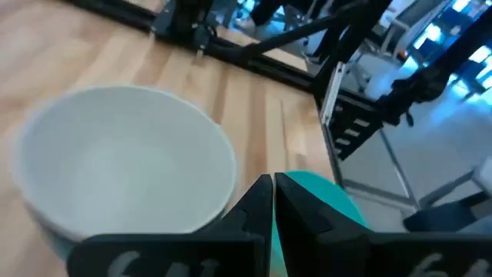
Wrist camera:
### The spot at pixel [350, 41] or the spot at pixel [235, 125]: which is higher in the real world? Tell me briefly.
The spot at pixel [350, 41] is higher.

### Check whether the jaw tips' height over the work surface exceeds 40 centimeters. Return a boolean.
False

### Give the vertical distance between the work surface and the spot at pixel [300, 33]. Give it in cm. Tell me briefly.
Its height is 12.9 centimeters.

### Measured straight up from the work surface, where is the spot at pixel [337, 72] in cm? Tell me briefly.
Its height is 9.0 centimeters.

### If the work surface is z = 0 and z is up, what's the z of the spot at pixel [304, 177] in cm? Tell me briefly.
It's 6.9 centimeters up.

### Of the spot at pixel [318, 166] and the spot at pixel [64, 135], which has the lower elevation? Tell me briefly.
The spot at pixel [318, 166] is lower.

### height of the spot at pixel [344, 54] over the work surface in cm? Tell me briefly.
It's 12.8 centimeters up.

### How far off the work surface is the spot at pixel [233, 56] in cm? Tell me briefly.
Its height is 1.8 centimeters.

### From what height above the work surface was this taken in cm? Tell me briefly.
It's 30.5 centimeters up.

